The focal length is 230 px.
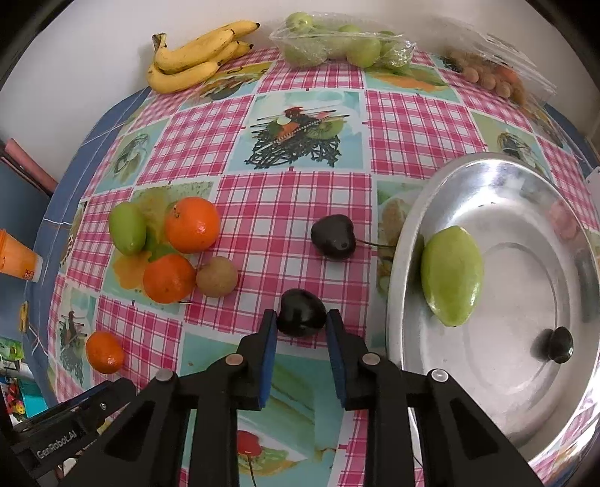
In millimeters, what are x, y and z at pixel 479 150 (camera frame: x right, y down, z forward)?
(170, -100, 149)

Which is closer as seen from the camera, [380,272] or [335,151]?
[380,272]

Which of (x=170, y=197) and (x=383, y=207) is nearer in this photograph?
(x=383, y=207)

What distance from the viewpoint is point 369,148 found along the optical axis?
0.166 meters

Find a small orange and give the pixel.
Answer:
(105, 352)

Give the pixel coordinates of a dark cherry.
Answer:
(560, 345)

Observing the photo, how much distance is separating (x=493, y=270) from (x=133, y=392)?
0.918ft

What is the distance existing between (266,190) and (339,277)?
0.278ft

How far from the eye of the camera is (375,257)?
13.8 centimetres

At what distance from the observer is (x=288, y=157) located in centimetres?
17.5

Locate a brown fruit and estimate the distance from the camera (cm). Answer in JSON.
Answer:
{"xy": [216, 276], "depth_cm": 12.9}

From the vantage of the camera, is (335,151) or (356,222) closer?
(356,222)

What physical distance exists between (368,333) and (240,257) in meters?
0.095

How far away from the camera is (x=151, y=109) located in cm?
27.6

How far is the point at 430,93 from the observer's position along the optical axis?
179 millimetres

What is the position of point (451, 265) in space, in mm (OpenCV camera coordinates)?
(76, 4, 96)

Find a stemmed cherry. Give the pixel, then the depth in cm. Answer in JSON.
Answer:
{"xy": [333, 237], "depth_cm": 12.7}

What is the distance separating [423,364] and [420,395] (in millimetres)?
59

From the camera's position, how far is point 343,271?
139 millimetres

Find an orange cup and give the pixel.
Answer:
[18, 259]

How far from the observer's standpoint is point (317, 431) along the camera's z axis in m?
0.108

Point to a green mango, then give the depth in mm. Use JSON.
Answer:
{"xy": [451, 277], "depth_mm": 95}

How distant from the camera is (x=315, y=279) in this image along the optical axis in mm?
140
